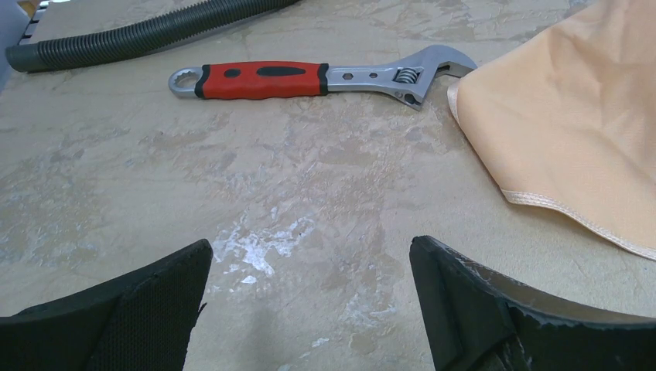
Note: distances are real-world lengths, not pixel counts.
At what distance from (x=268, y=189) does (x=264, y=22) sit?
202 millimetres

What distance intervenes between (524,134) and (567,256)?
9.4cm

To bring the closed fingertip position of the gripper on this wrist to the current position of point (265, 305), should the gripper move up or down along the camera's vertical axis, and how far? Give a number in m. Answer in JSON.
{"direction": "down", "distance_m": 0.041}

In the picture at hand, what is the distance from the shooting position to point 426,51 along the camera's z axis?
275 millimetres

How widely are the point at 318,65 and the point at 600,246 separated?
0.234 metres

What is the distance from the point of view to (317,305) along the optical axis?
18.6 cm

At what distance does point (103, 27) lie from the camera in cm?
34.6

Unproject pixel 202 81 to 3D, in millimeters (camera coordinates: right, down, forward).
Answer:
(-107, -88, 270)

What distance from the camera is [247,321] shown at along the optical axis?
0.600 ft

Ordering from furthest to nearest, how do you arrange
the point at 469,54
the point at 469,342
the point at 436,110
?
the point at 469,54
the point at 436,110
the point at 469,342

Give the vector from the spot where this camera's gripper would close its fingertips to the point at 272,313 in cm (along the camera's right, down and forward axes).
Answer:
(-2.6, 4.4, 3.6)

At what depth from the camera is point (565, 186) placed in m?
0.218

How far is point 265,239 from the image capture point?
0.686ft

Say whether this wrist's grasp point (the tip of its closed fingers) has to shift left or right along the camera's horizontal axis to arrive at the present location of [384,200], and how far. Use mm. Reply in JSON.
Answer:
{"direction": "right", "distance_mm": 41}

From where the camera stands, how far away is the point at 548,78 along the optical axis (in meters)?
0.272

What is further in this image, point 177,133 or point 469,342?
point 177,133

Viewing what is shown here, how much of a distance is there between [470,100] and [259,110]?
0.161 meters

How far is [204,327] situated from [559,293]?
19.7 centimetres

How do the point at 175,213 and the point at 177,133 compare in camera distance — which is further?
the point at 177,133

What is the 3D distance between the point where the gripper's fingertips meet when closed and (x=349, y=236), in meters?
0.062

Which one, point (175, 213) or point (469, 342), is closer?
point (469, 342)

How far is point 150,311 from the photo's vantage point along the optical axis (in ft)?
0.320

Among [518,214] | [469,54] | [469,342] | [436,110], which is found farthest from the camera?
[469,54]

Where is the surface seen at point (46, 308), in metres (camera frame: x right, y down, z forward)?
(-0.065, 0.027, 0.074)

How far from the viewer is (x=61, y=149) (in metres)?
0.257

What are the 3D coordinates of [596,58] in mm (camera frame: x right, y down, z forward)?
(196, -97, 244)

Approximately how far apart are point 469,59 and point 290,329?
244 mm
